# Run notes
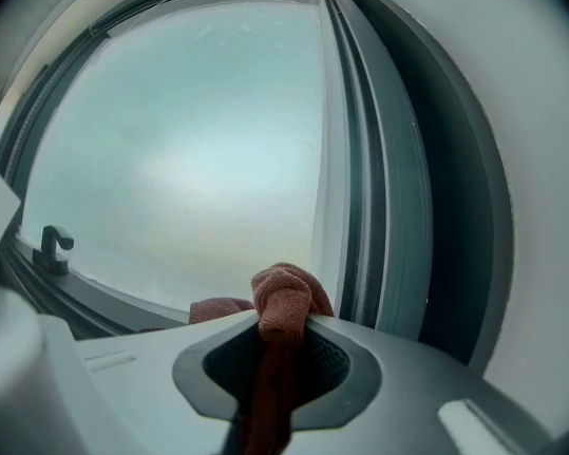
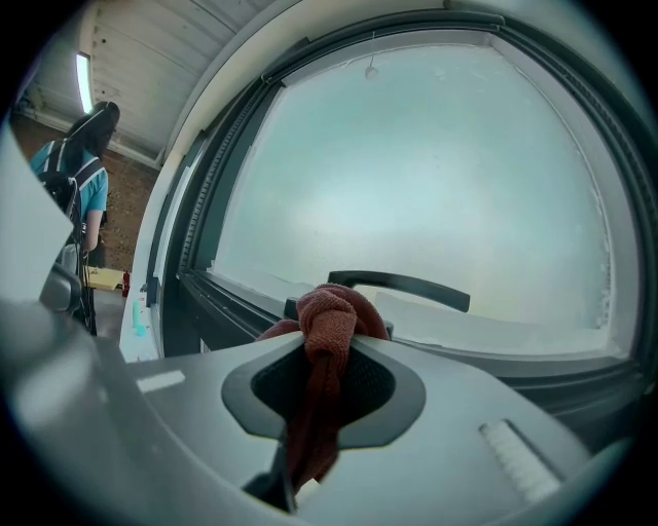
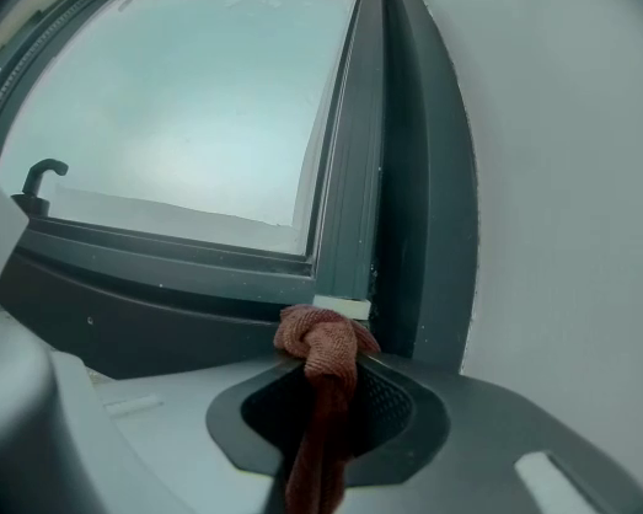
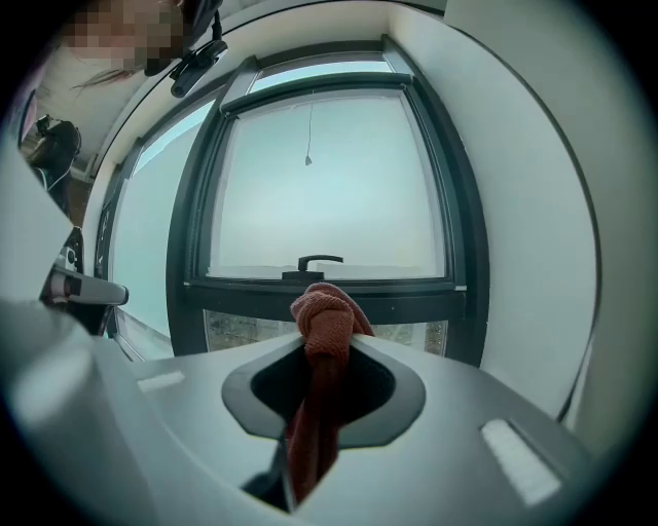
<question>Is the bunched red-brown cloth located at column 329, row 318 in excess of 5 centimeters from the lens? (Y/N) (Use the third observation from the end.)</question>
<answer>Y</answer>
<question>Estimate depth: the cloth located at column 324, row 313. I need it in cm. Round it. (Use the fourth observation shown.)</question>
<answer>approx. 9 centimeters</answer>
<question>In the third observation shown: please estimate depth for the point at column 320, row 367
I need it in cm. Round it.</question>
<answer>approx. 8 centimeters</answer>
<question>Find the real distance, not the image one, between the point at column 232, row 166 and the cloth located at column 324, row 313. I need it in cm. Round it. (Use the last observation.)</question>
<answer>approx. 72 centimeters</answer>
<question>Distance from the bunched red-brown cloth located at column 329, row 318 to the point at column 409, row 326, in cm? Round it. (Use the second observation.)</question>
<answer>approx. 10 centimeters</answer>
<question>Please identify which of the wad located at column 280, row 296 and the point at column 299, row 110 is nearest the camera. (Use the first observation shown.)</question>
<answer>the wad located at column 280, row 296</answer>
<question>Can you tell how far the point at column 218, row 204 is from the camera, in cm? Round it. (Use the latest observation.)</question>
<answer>approx. 51 centimeters</answer>
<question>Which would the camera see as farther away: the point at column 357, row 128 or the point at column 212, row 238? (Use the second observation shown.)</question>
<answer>the point at column 212, row 238</answer>
